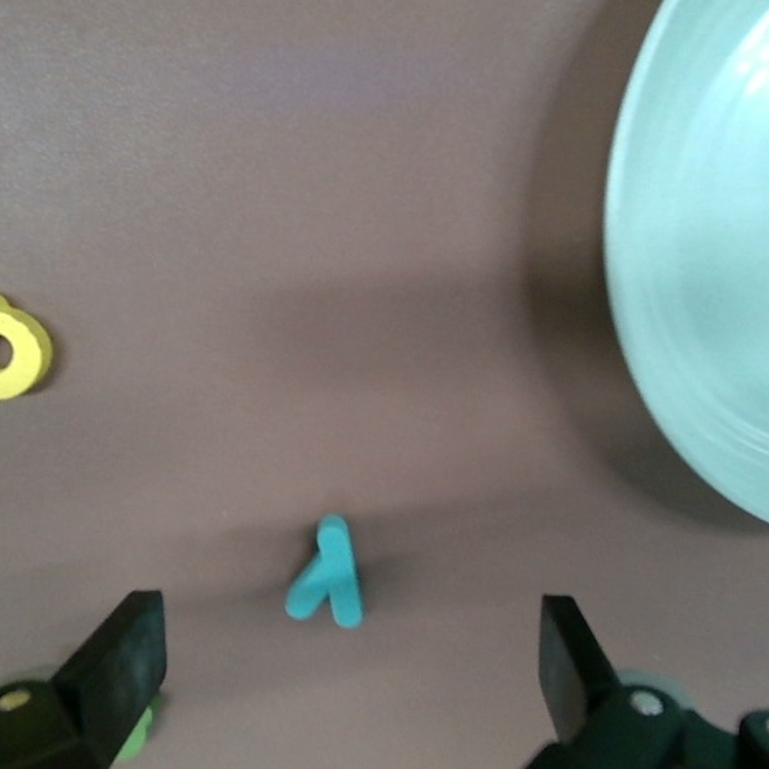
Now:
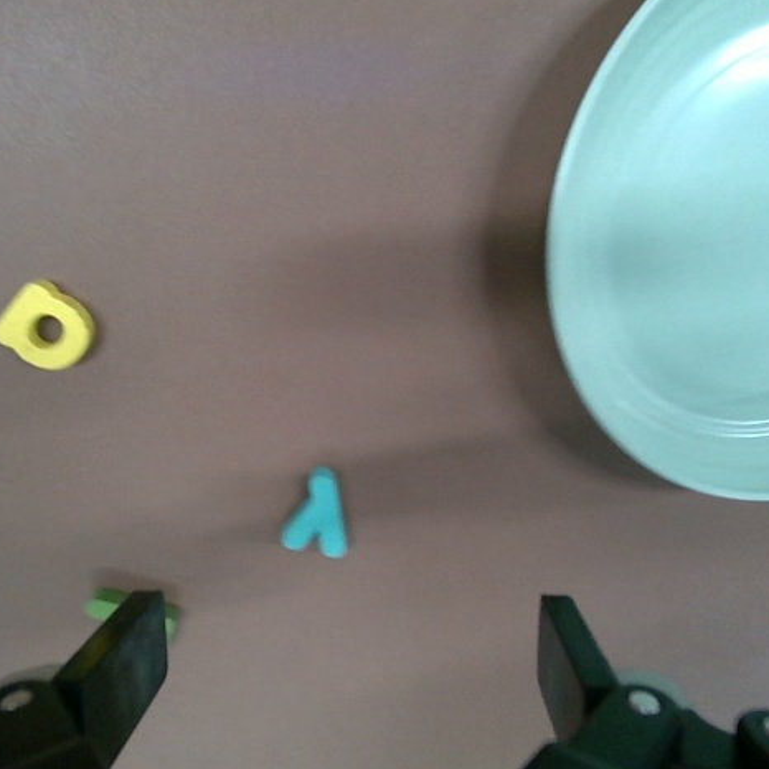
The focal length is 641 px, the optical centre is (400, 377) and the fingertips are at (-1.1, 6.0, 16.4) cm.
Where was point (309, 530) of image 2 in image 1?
[318, 594]
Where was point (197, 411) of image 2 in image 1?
[178, 451]
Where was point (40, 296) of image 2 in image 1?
out of view
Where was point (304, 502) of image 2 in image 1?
[311, 559]
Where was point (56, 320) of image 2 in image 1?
[5, 340]
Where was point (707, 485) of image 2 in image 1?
out of view
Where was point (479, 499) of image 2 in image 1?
[528, 554]
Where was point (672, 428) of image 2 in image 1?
[766, 459]
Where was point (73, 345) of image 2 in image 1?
[26, 370]
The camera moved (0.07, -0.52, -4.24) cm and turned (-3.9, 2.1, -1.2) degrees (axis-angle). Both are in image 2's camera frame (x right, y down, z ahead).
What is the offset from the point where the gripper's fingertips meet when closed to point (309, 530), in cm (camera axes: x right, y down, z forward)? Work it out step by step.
Same point in image 1: (318, 594)
Lens distortion: small
Corrected for the turn = (318, 594) rotated by (3.9, -2.1, 1.2) degrees = (292, 545)
Parallax in x = 292 - 309 = -17 px
Pixels from centre = 292 - 400 = -108 px
Depth = (focal length * move right - pixels from centre * move ahead) / parallax = (641 * 0.07 - (-108) * (-4.24)) / (-17) = (44.87 - 457.92) / (-17) = -413.05 / (-17) = 24.3 cm
Right of the camera = (x - centre x) * depth / focal length = (309 - 400) * 24.3 / 641 = -3.4 cm
Down from the camera = (y - centre y) * depth / focal length = (530 - 377) * 24.3 / 641 = 5.8 cm
From the fingertips = (right, down, depth) - fingertips = (-3.4, 5.8, 24.3) - (-1.1, 6.0, 16.4) = (-2.3, -0.2, 7.9) cm
Is that point where the fingertips would close? no
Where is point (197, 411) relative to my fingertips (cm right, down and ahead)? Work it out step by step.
Same point in image 1: (178, 451)
Lens distortion: small
Corrected for the turn = (178, 451) rotated by (3.9, -2.1, 1.2) degrees = (152, 403)
Parallax in x = 152 - 197 = -45 px
Pixels from centre = 152 - 400 = -248 px
Depth = (focal length * move right - pixels from centre * move ahead) / parallax = (641 * 0.07 - (-248) * (-4.24)) / (-45) = (44.87 - 1051.52) / (-45) = -1006.65 / (-45) = 22.4 cm
Right of the camera = (x - centre x) * depth / focal length = (197 - 400) * 22.4 / 641 = -7.1 cm
Down from the camera = (y - centre y) * depth / focal length = (411 - 377) * 22.4 / 641 = 1.2 cm
From the fingertips = (right, down, depth) - fingertips = (-7.1, 1.2, 22.4) - (-1.1, 6.0, 16.4) = (-6.0, -4.8, 6.0) cm
Is that point where the fingertips would close? no
